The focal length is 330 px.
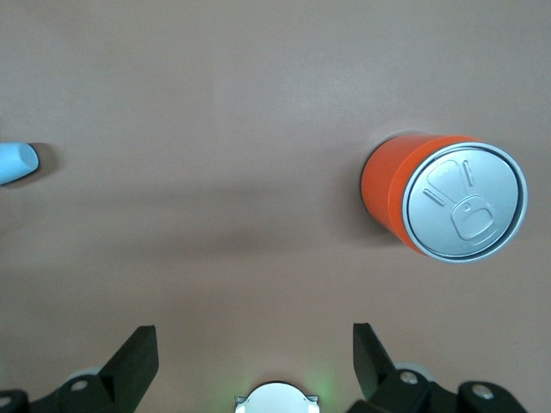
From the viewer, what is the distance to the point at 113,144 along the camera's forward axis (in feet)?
2.057

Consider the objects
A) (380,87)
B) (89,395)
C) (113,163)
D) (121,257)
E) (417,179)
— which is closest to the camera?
(89,395)

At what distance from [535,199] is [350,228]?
0.359m

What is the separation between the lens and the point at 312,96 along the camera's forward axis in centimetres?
60.1

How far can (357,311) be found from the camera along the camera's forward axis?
0.695 m

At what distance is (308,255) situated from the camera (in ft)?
2.195

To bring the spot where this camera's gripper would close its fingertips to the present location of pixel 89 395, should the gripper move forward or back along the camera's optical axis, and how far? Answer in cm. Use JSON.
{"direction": "back", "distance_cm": 6.4}

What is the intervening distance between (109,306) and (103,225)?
17.9 cm

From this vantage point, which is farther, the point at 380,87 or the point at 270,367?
the point at 270,367

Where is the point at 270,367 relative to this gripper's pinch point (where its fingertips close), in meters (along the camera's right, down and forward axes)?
(-0.004, 0.292, 0.565)

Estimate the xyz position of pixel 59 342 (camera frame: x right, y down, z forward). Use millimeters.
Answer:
(-479, 297, 725)

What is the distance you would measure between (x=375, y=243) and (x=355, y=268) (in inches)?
2.60

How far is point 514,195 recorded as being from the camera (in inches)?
16.99

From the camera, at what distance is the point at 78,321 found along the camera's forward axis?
712 millimetres

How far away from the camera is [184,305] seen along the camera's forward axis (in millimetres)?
699

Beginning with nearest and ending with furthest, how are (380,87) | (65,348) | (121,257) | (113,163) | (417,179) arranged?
(417,179) → (380,87) → (113,163) → (121,257) → (65,348)

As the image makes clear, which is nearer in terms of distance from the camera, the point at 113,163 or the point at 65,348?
the point at 113,163

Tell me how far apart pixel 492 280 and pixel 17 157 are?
925 mm

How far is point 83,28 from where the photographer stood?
0.582 metres

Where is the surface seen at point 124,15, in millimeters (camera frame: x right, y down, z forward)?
(-268, -336, 577)

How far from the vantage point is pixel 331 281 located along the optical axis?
681 mm

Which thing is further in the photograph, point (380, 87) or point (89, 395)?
point (380, 87)

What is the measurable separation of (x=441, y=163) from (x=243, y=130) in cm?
34.5

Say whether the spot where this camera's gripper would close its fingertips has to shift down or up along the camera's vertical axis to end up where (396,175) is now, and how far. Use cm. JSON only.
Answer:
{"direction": "up", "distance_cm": 10.5}

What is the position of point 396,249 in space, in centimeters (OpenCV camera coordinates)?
(23.7, 8.2, 66.3)

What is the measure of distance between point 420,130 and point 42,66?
69.8cm

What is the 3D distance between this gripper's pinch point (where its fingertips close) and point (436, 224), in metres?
0.355
